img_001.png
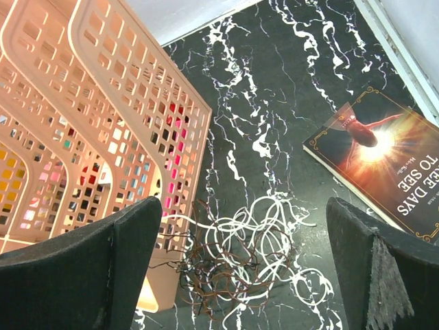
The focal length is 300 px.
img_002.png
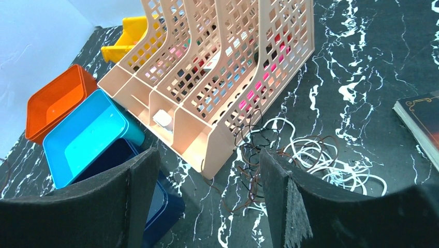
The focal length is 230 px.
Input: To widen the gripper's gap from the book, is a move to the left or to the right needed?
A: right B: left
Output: B
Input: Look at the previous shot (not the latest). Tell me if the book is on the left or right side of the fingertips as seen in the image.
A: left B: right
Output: B
